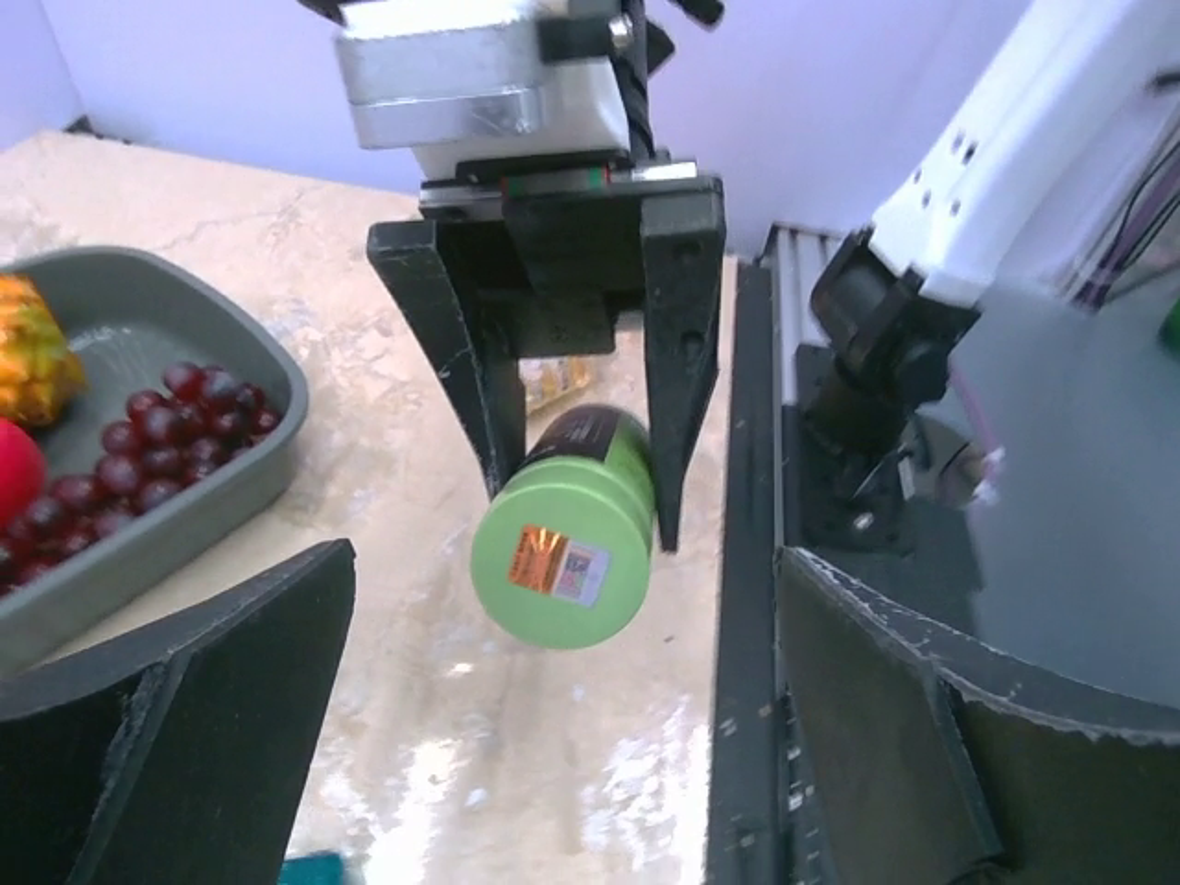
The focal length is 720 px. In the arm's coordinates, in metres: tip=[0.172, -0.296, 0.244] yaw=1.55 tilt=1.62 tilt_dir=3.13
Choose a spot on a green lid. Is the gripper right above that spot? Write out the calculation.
Green lid: at (563, 539)
Going straight down, the gripper lands at: (555, 877)
Offset right in the picture: about 0.000 m
Offset up in the picture: about 0.031 m
Picture right, in the arm's axes = (cos(yaw), sin(yaw)) = (cos(1.55), sin(1.55)) = (0.021, 1.000)
Picture up, in the arm's axes = (-sin(yaw), cos(yaw)) = (-1.000, 0.021)
Move = offset right * picture right + offset up * picture up = 0.000 * (0.021, 1.000) + 0.031 * (-1.000, 0.021) = (-0.031, 0.001) m
Goal = tip + move = (0.172, -0.296) + (-0.031, 0.001) = (0.141, -0.295) m
Length of the move = sqrt((-0.031)^2 + 0.001^2) = 0.031 m
Lined up (within 0.02 m)? 0.031 >= 0.02, so no
